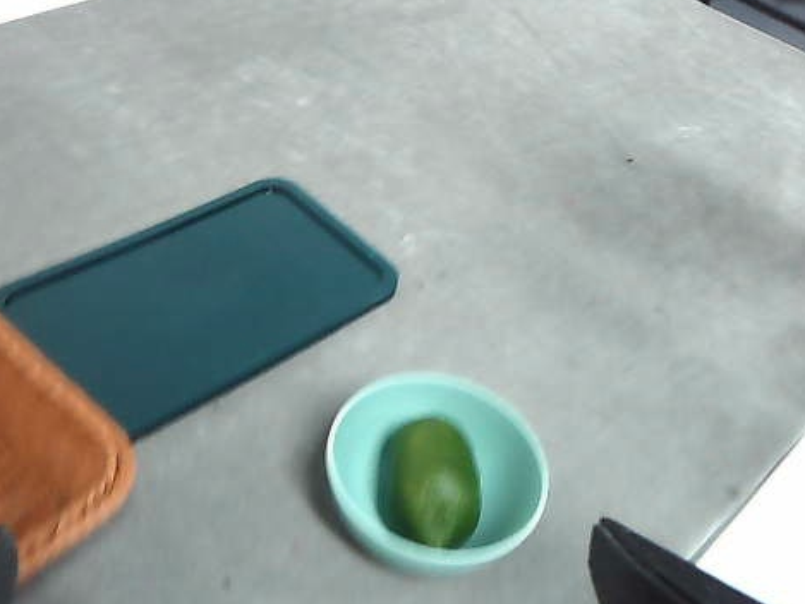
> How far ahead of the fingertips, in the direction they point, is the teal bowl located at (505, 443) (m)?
0.306 m
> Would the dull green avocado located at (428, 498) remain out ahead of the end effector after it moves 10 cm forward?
yes
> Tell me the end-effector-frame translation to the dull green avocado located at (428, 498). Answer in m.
right: 0.066 m, down: 0.151 m, forward: 0.268 m
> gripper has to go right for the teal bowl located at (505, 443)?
yes
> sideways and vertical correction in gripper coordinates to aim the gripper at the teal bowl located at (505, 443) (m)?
right: 0.116 m, down: 0.137 m
